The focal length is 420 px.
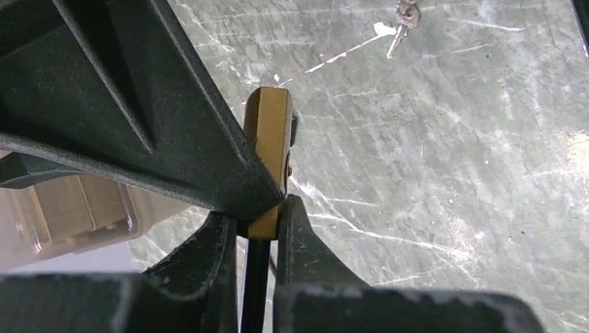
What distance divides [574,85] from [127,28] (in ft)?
0.931

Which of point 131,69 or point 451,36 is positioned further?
point 451,36

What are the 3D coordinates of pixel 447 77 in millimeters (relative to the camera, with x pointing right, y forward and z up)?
(119, 328, 70)

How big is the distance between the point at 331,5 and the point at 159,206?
0.293 m

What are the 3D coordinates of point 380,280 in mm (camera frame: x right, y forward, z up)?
(83, 414, -111)

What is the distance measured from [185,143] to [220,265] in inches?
1.62

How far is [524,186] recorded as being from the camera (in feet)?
1.022

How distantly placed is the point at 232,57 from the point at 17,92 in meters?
0.371

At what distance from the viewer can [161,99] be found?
0.114m

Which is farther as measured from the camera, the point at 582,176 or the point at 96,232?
the point at 96,232

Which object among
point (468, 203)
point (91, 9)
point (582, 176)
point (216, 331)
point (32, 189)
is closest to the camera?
point (216, 331)

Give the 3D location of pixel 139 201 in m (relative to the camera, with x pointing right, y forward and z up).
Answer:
(-0.173, 0.465, -0.038)

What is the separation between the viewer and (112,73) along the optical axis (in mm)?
110

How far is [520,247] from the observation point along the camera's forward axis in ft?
1.063

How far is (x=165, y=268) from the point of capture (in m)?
0.082

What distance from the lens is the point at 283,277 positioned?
0.255ft

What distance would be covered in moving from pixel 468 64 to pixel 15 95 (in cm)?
29.6

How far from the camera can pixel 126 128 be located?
11.3cm

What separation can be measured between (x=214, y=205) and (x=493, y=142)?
26.8 cm

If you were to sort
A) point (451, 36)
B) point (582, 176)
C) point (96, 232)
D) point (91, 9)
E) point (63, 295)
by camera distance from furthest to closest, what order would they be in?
point (96, 232) > point (451, 36) > point (582, 176) > point (91, 9) > point (63, 295)

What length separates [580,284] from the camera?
0.304 m

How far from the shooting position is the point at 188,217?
596 millimetres

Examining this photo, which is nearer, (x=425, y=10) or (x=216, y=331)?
(x=216, y=331)
